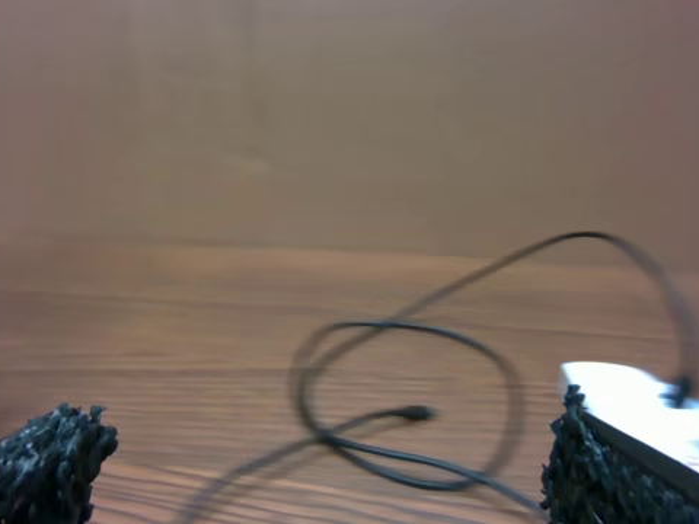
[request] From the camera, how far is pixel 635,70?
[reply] 529 mm or so.
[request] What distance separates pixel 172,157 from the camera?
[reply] It's about 620 mm away.
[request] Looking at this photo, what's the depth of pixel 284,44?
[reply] 553 mm or so.
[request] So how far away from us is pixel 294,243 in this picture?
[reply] About 652 mm from the camera.
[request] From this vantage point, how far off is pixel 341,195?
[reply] Roughly 619 mm.
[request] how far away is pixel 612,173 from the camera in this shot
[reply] It's 576 mm away.
